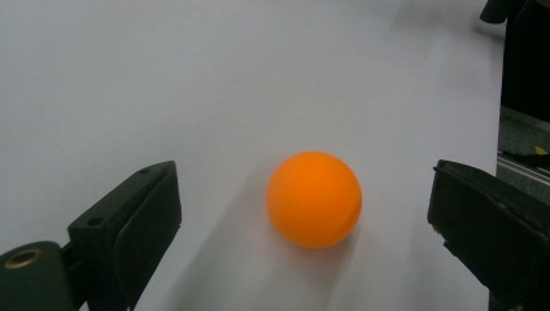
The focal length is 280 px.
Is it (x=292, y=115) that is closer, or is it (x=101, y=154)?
(x=101, y=154)

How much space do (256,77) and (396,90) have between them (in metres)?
0.111

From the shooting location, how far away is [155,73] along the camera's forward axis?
0.649 feet

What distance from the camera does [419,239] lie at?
140 millimetres

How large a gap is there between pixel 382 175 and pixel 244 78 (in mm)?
117

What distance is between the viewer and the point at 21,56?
0.191m

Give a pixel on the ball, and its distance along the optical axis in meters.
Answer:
[314, 198], 0.105 meters

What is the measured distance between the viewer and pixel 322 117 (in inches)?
7.47

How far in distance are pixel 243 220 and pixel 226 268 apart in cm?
2.3

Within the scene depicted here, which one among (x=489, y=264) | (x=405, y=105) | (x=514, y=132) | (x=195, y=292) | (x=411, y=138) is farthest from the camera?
(x=514, y=132)

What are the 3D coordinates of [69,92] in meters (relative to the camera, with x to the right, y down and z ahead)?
(-0.129, -0.040, 0.175)

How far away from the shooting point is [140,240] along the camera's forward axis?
0.068 meters

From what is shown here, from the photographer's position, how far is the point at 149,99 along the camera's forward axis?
18.0 centimetres

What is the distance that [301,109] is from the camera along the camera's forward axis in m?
0.192

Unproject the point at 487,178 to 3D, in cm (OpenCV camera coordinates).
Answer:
(6.0, 0.6, 7.9)

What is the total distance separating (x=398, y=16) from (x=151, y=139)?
0.992 ft

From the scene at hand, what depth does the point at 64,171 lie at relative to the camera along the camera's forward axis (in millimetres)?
139

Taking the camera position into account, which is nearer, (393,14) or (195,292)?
(195,292)
